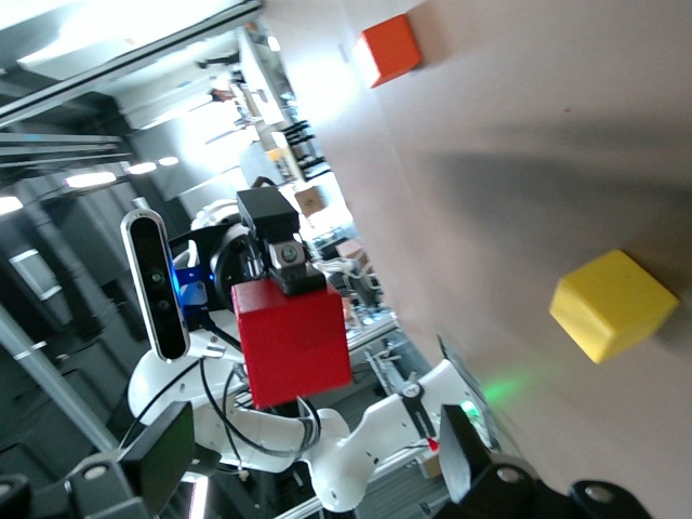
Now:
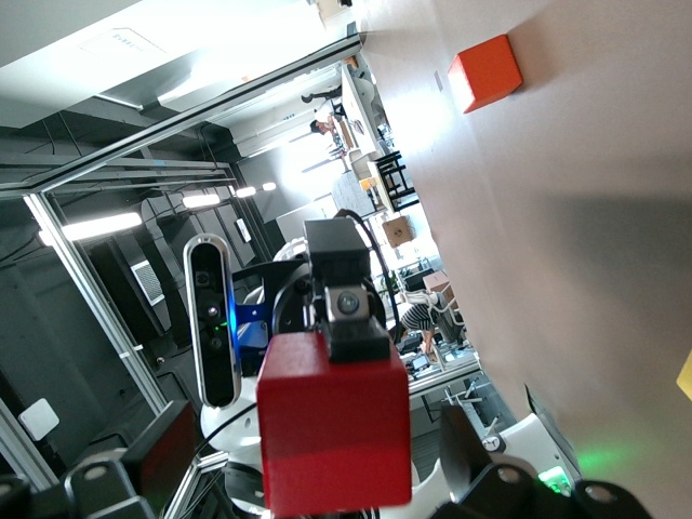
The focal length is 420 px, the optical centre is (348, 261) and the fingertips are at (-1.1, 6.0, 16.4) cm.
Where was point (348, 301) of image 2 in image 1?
[289, 252]
